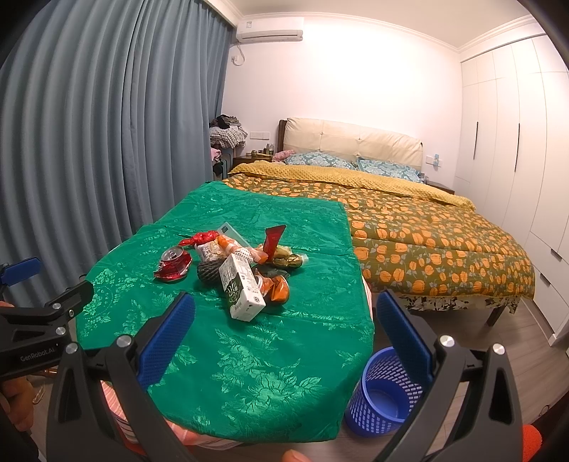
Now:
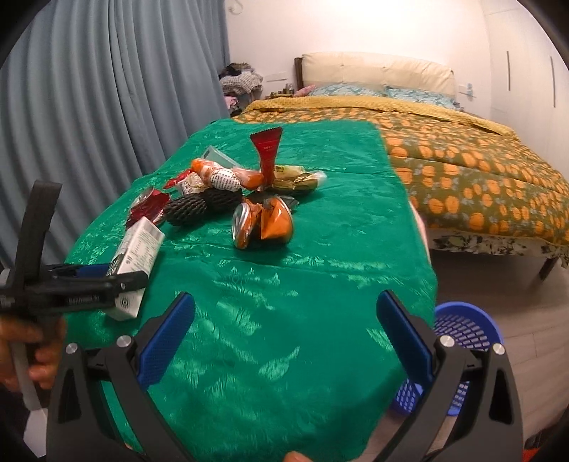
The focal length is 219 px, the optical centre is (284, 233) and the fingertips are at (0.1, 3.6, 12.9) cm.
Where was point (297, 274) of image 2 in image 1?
[293, 321]
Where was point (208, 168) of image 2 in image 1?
[232, 246]
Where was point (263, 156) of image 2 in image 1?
[270, 243]
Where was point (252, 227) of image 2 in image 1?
[266, 293]
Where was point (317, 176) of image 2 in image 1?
[302, 258]
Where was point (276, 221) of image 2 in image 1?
[280, 291]
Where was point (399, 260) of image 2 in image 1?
[353, 315]
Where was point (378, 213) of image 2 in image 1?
[341, 286]
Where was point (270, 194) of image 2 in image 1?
[271, 268]
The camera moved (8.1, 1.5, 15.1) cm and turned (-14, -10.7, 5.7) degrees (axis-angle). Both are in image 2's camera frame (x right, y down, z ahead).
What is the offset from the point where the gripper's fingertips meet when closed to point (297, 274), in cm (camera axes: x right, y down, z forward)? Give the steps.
In image 1: (293, 321)
Lens distortion: small
Corrected for the turn = (293, 321) rotated by (14, 10.7, -5.7) degrees = (339, 262)
Disparity in x = 339 - 297 = 42 px
Pixels from centre = 339 - 284 = 55 px
Depth = (focal length · move right - pixels from centre · move ahead) / disparity = (219 · 8.1 - 55 · 15.1) / 42 = (1773.9 - 830.5) / 42 = 943.4 / 42 = 22.5 cm
Right of the camera = (x - centre x) · depth / focal length = (297 - 284) · 22.5 / 219 = 1.3 cm
Down from the camera = (y - centre y) · depth / focal length = (274 - 233) · 22.5 / 219 = 4.2 cm
From the fingertips = (right, down, depth) - fingertips = (1.3, 4.2, 22.5) - (0.1, 3.6, 12.9) = (1.2, 0.6, 9.6) cm
Is that point where the fingertips would close? no
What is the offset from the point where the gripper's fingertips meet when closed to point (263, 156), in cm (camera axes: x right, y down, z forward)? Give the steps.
In image 1: (270, 243)
Lens distortion: small
Corrected for the turn = (270, 243) rotated by (14, 10.7, -5.7) degrees = (310, 188)
Disparity in x = 310 - 263 = 47 px
Pixels from centre = 310 - 284 = 26 px
Depth = (focal length · move right - pixels from centre · move ahead) / disparity = (219 · 8.1 - 26 · 15.1) / 47 = (1773.9 - 392.6) / 47 = 1381.3 / 47 = 29.4 cm
Right of the camera ≈ -2.9 cm
Down from the camera ≈ -10.9 cm
From the fingertips = (right, down, depth) - fingertips = (-2.9, -10.9, 29.4) - (0.1, 3.6, 12.9) = (-3.0, -14.5, 16.5) cm
Is that point where the fingertips would close? no
